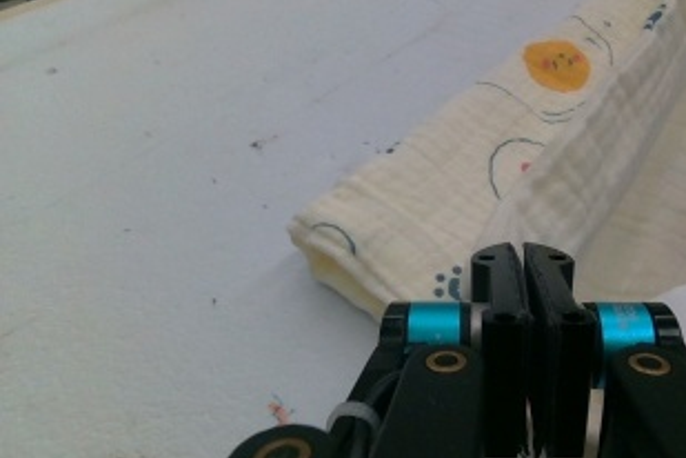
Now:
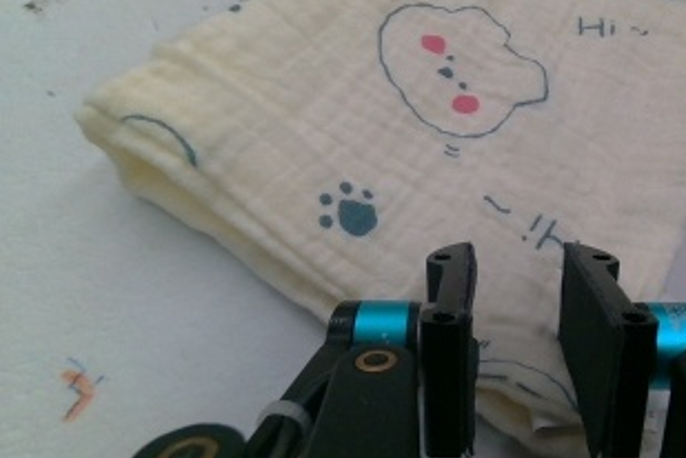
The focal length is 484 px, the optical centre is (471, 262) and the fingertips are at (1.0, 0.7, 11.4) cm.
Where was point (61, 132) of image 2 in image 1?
[265, 231]
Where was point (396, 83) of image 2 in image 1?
[501, 197]
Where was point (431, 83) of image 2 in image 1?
[526, 196]
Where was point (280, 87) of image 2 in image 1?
[416, 201]
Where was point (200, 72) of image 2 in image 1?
[364, 194]
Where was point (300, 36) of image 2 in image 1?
[433, 166]
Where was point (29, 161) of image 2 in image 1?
[248, 252]
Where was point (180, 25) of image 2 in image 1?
[349, 156]
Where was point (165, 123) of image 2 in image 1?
[338, 227]
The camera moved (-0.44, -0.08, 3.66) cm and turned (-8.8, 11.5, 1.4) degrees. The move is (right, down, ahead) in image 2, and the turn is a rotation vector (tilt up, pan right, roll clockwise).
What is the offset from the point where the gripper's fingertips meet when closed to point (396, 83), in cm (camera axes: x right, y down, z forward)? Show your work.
Same point in image 1: (501, 197)
Lens distortion: small
Corrected for the turn = (501, 197) rotated by (8.8, -11.5, -1.4) degrees = (400, 118)
Disparity in y = 118 - 83 = 35 px
Pixels from centre = 118 - 262 = -144 px
Depth = (focal length × move down - pixels from centre × move ahead) / disparity = (484 × (-0.08) - (-144) × 3.66) / 35 = (-38.72 - (-527.04)) / 35 = 488.32 / 35 = 14.0 cm
Right of the camera = (x - centre x) × depth / focal length = (396 - 471) × 14.0 / 484 = -2.2 cm
Down from the camera = (y - centre y) × depth / focal length = (83 - 262) × 14.0 / 484 = -5.2 cm
Offset = (right, down, depth) - fingertips = (-2.2, -5.2, 14.0) - (1.0, 0.7, 11.4) = (-3.2, -5.9, 2.6) cm
Between the fingers? no
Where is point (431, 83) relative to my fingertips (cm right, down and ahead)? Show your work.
Same point in image 1: (526, 196)
Lens distortion: small
Corrected for the turn = (526, 196) rotated by (8.8, -11.5, -1.4) degrees = (426, 118)
Disparity in y = 118 - 83 = 35 px
Pixels from centre = 118 - 262 = -144 px
Depth = (focal length × move down - pixels from centre × move ahead) / disparity = (484 × (-0.08) - (-144) × 3.66) / 35 = (-38.72 - (-527.04)) / 35 = 488.32 / 35 = 14.0 cm
Right of the camera = (x - centre x) × depth / focal length = (431 - 471) × 14.0 / 484 = -1.2 cm
Down from the camera = (y - centre y) × depth / focal length = (83 - 262) × 14.0 / 484 = -5.2 cm
Offset = (right, down, depth) - fingertips = (-1.2, -5.2, 14.0) - (1.0, 0.7, 11.4) = (-2.2, -5.9, 2.6) cm
Between the fingers? no
